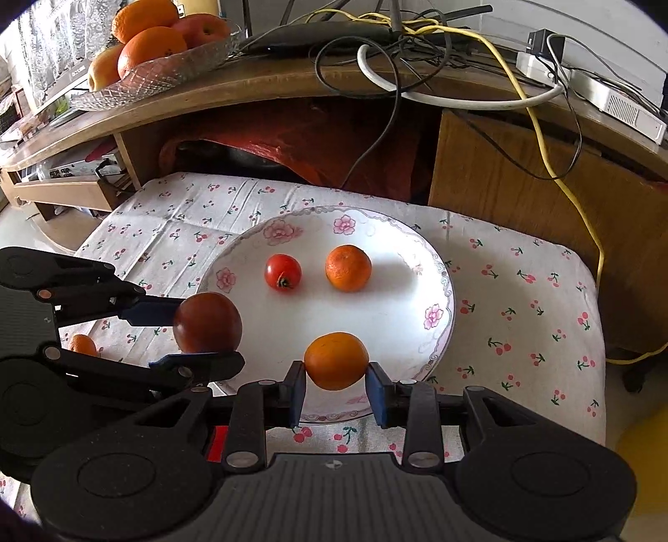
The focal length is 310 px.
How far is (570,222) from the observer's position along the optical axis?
23.1 cm

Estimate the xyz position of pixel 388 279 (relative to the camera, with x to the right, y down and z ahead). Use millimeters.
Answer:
(42, -11, 238)

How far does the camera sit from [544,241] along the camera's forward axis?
25.1 centimetres

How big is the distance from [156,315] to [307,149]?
0.258 meters

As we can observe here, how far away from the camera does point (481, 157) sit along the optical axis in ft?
0.762

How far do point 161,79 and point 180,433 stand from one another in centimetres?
34.1

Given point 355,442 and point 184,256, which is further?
point 184,256

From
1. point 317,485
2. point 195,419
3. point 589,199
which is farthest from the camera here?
point 589,199

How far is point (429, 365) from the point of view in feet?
0.547

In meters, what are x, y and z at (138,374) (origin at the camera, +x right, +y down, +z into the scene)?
(-0.079, 0.032, 0.104)

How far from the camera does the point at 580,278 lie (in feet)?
0.730

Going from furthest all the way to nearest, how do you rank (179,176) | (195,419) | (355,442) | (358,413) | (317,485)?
(179,176) → (355,442) → (358,413) → (195,419) → (317,485)

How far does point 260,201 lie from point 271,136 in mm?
90

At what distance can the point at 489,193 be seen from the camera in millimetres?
254

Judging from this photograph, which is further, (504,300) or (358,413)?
(504,300)

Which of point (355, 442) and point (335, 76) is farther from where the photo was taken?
point (335, 76)

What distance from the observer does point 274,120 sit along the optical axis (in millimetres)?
344

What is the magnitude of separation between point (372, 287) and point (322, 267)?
45 mm

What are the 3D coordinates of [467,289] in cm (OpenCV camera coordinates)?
(10.8, -0.4, 23.6)

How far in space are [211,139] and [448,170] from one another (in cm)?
29.6

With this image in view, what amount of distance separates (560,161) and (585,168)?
2.9 cm

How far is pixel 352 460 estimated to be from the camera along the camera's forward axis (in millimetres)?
54

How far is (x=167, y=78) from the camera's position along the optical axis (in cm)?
23.3
